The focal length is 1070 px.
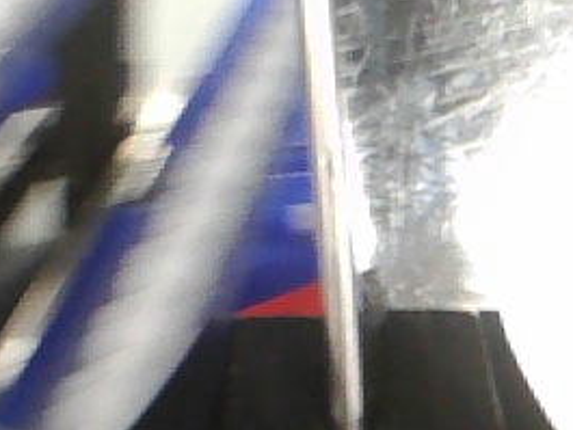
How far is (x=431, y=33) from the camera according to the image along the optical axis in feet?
0.47

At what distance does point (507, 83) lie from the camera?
14.7cm

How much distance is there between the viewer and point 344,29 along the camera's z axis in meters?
0.14

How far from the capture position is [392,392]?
94 millimetres

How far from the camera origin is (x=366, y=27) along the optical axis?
0.14 metres

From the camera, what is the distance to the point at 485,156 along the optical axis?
14.7 centimetres

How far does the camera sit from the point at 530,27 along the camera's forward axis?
14.8 cm

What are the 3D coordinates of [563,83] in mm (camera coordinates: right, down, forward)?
(39, -19, 150)

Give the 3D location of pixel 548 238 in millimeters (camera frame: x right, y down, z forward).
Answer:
(37, 3, 150)

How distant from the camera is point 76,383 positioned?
430mm

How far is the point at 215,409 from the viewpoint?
0.305 ft

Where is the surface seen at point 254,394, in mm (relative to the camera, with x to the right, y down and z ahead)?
(-3, 15, 95)
